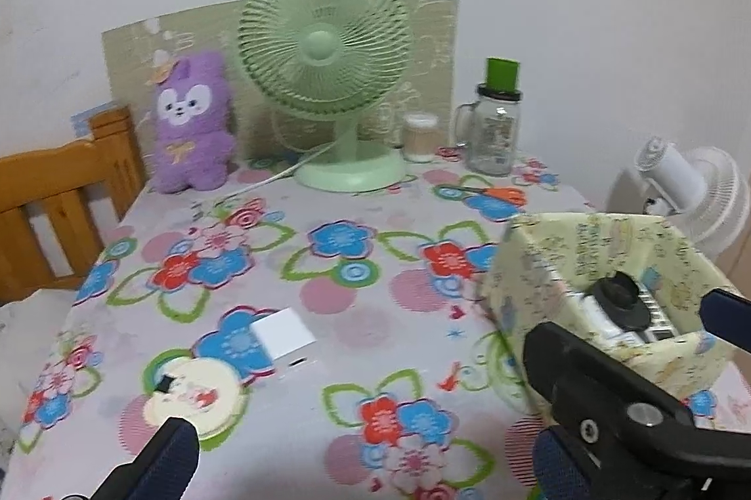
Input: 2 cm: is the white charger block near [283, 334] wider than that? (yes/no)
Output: Yes
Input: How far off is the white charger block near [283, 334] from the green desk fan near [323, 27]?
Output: Approximately 32.8 cm
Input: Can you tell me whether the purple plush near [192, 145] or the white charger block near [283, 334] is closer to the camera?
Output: The white charger block
